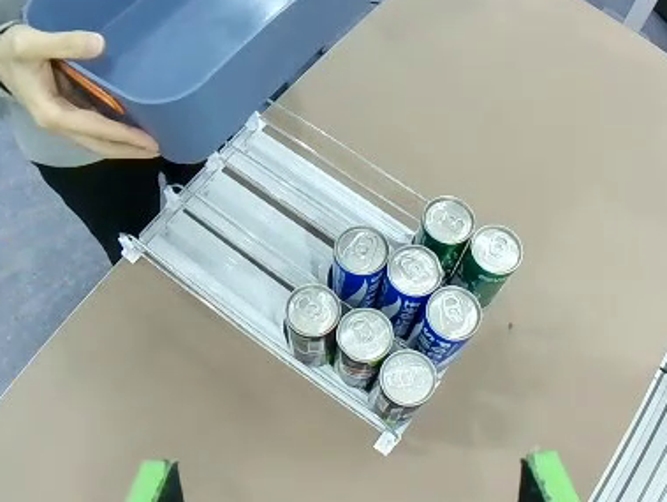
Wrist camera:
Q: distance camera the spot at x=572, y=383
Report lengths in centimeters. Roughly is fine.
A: About 68cm from the camera.
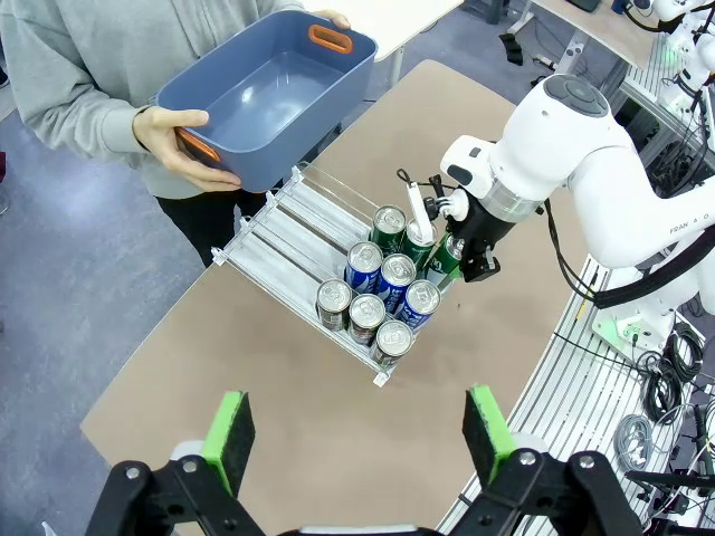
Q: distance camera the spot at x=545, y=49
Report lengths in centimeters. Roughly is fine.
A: About 250cm from the camera.
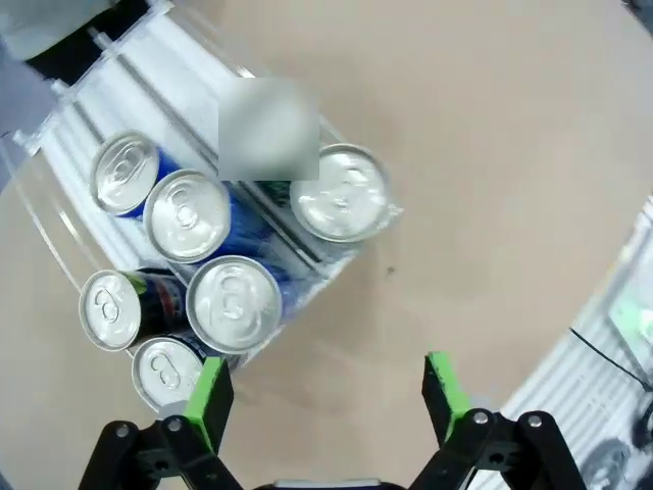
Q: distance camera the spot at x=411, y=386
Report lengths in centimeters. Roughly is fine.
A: About 32cm from the camera.
